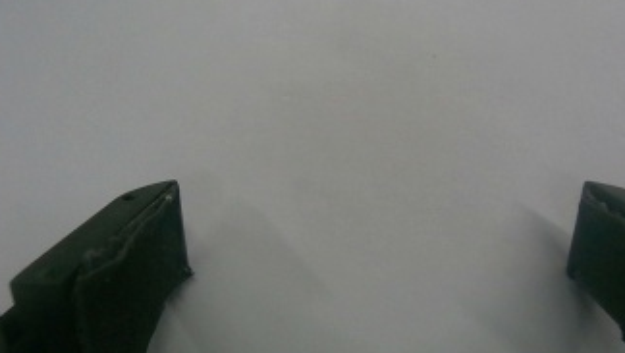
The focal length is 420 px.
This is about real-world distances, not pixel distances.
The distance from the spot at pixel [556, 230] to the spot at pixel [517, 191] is 0.015 m.
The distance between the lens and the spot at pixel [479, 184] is 0.119 m.
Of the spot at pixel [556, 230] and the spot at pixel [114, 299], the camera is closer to the spot at pixel [114, 299].
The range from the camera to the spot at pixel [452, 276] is 0.110 m.
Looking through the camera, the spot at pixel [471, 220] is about 0.115 m away.
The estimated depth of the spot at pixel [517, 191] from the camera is 0.118 m.
